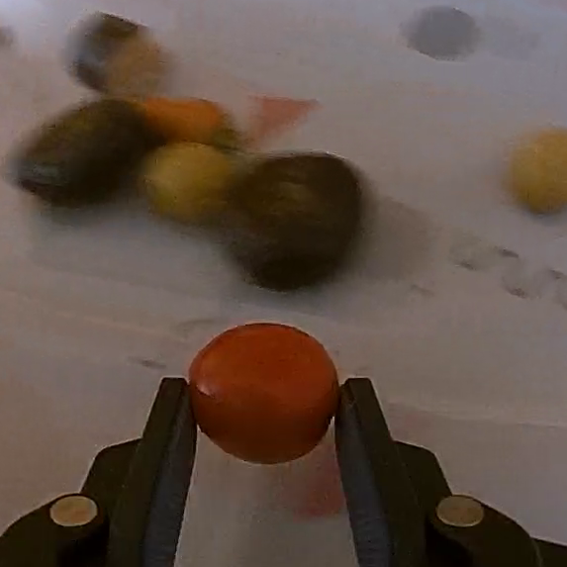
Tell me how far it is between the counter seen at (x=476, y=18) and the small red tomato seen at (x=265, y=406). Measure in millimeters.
approx. 203 mm

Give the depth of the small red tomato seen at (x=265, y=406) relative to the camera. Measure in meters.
approx. 0.109 m

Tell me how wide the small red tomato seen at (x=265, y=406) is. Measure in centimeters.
approx. 2.8 cm

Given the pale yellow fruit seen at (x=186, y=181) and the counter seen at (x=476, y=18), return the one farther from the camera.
the counter

